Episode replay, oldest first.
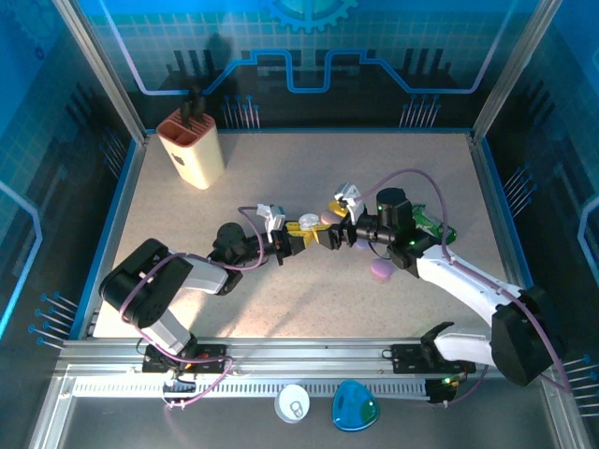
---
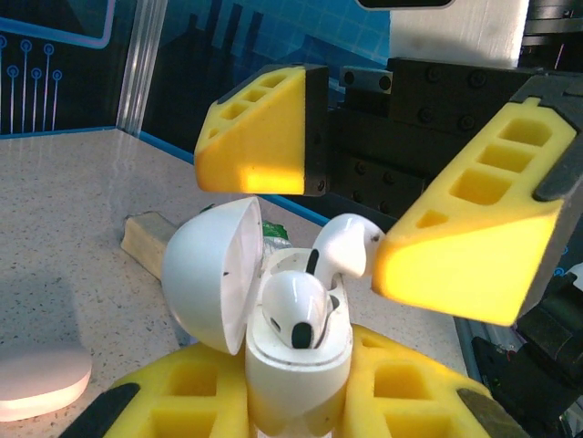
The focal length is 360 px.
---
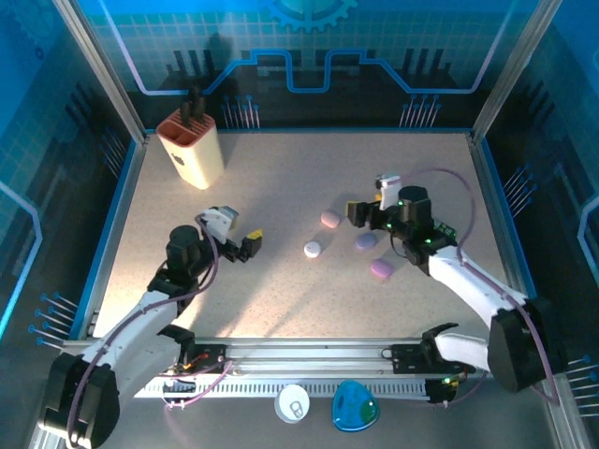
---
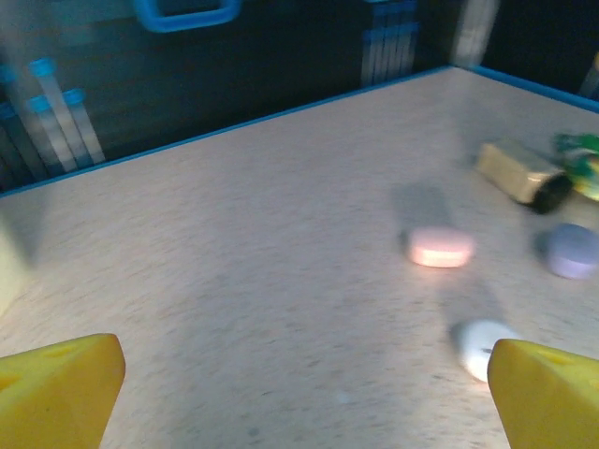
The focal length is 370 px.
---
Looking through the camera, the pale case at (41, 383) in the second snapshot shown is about 21.2 cm away.
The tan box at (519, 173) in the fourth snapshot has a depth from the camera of 40.5 cm.
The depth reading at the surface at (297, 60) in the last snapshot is 61.4 cm.
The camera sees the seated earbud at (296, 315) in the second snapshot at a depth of 6.2 cm.
